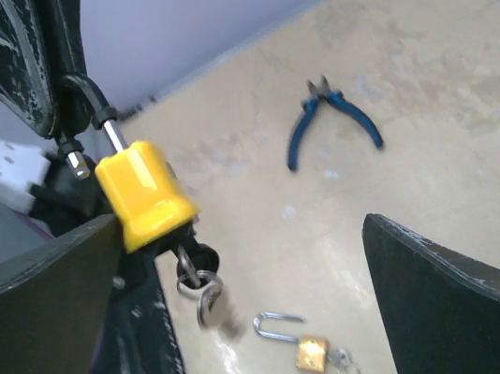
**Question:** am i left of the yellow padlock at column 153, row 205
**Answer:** no

